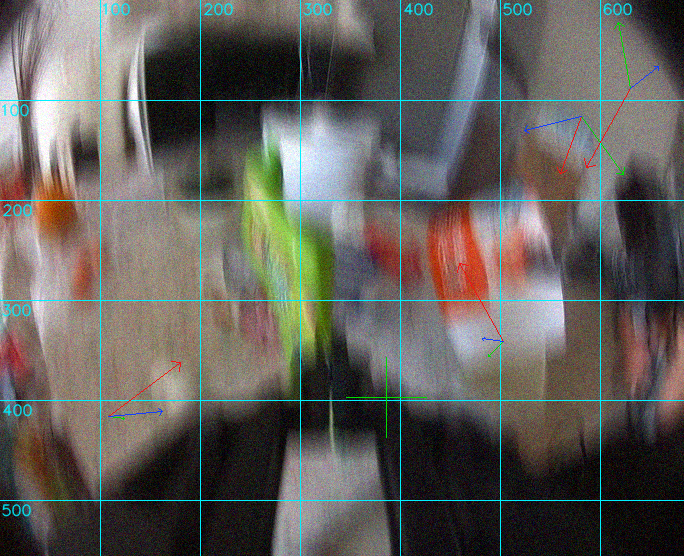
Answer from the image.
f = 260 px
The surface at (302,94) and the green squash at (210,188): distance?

Roughly 0.343 meters

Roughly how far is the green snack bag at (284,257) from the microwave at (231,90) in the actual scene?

Roughly 0.501 meters

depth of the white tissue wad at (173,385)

Roughly 0.222 meters

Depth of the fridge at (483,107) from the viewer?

Roughly 0.503 meters

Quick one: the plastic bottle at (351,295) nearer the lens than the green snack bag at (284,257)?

Nope

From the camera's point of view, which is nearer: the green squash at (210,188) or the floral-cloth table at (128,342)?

The floral-cloth table

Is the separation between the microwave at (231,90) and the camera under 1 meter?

Yep

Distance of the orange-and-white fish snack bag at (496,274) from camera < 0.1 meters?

Nope

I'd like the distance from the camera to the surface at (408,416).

Roughly 0.064 meters

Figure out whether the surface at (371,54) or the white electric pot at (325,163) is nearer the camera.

The white electric pot at (325,163)

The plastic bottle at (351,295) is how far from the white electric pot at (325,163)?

Roughly 0.238 meters

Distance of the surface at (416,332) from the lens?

Roughly 0.353 meters

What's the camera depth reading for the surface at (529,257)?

Roughly 0.176 meters

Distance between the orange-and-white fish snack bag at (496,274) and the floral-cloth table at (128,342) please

Roughly 0.433 meters

